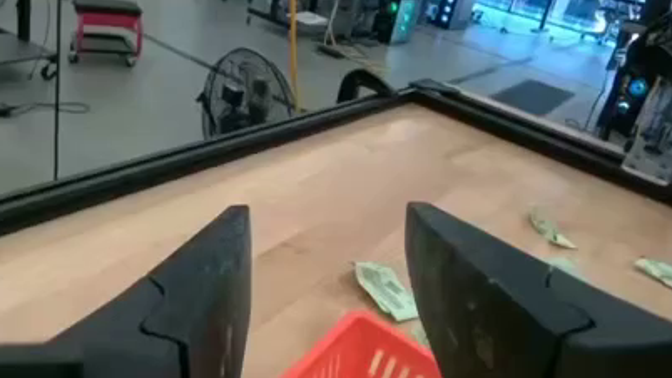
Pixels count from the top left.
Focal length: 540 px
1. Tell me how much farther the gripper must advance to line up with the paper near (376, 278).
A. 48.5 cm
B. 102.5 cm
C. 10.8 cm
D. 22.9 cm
D
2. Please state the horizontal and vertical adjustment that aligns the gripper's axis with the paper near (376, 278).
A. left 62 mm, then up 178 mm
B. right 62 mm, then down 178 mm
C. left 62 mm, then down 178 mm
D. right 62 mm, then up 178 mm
B
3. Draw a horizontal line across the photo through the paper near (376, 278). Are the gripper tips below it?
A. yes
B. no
B
